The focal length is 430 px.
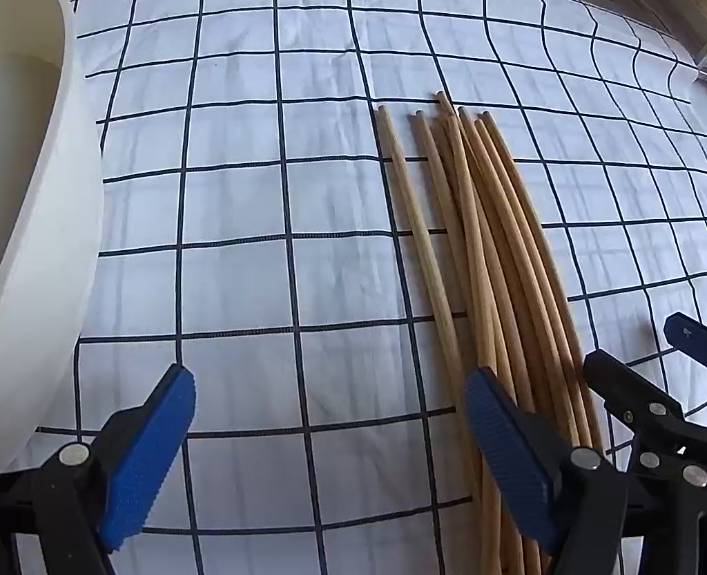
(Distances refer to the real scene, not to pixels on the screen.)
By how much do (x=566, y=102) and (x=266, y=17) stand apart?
7.70 inches

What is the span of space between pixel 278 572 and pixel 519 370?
125mm

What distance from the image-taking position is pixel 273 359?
0.16 metres

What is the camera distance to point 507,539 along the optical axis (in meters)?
0.14

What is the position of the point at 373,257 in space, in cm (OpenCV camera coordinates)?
(0.9, -1.3, 17.6)

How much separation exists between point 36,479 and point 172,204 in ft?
0.45

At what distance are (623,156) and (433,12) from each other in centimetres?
15.4

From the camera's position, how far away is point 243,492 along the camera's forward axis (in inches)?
5.51

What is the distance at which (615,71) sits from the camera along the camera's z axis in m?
0.25

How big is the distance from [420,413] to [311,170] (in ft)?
0.38

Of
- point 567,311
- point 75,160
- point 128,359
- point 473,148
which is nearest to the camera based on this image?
point 75,160

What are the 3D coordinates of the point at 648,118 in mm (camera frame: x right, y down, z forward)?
(224, -121, 242)

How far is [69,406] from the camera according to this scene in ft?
0.46

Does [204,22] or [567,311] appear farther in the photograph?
[204,22]

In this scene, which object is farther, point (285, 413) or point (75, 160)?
point (285, 413)

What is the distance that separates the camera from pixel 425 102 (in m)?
0.21

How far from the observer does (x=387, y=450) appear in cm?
15.3

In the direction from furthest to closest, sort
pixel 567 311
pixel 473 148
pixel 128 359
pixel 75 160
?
pixel 473 148 → pixel 567 311 → pixel 128 359 → pixel 75 160

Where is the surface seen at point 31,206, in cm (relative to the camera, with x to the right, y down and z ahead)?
(-8.1, -1.9, 8.2)

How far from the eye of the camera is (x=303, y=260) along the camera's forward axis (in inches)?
6.75

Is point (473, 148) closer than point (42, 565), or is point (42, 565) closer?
point (42, 565)

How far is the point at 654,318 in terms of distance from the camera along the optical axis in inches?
7.45

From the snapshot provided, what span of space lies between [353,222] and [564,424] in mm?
127
